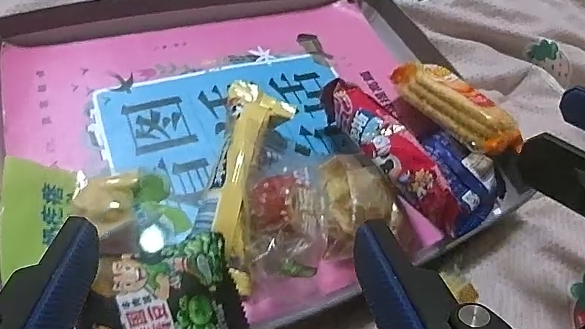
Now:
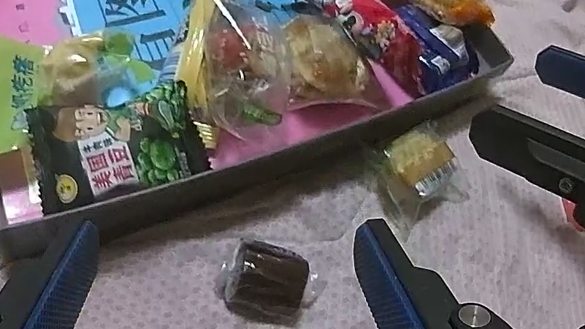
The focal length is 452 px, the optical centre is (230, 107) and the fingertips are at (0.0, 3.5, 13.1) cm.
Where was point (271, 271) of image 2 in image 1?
out of view
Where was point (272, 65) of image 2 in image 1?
[312, 224]
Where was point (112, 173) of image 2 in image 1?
out of view
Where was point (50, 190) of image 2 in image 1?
out of view
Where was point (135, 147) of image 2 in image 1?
[174, 305]
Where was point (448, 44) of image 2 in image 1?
[478, 177]
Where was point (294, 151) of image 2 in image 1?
[327, 306]
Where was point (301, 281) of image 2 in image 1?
out of view
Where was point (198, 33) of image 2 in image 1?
[235, 177]
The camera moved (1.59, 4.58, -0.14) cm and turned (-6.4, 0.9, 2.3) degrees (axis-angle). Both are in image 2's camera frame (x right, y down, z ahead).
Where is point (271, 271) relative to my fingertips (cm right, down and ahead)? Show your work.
Match in image 1: out of view, so can't triangulate
Depth ≈ 16.6 cm
Right of the camera ≈ 1.6 cm
Down from the camera ≈ 6.4 cm
From the fingertips = (right, down, depth) - fingertips = (1.6, 6.4, 16.6) - (0.0, 3.5, 13.1) = (1.6, 2.9, 3.5) cm
Is that point where the fingertips would close? no
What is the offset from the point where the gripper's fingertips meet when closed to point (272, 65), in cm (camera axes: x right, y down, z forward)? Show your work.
Match in image 1: (312, 224)
Lens distortion: small
Without the rotation = (312, 224) rotated by (6.4, -0.9, -2.3) degrees = (306, 168)
Disparity in y = 168 - 65 = 103 px
Pixels from centre = 168 - 107 = 61 px
Depth = (focal length × move down - pixels from centre × move ahead) / disparity = (452 × 4.58 - 61 × (-0.14)) / 103 = (2070.16 - (-8.54)) / 103 = 2078.7 / 103 = 20.2 cm
Right of the camera = (x - centre x) × depth / focal length = (272 - 230) × 20.2 / 452 = 1.9 cm
Down from the camera = (y - centre y) × depth / focal length = (65 - 107) × 20.2 / 452 = -1.9 cm
From the fingertips = (right, down, depth) - fingertips = (1.9, -1.9, 20.2) - (0.0, 3.5, 13.1) = (1.9, -5.4, 7.1) cm
Is that point where the fingertips would close? no
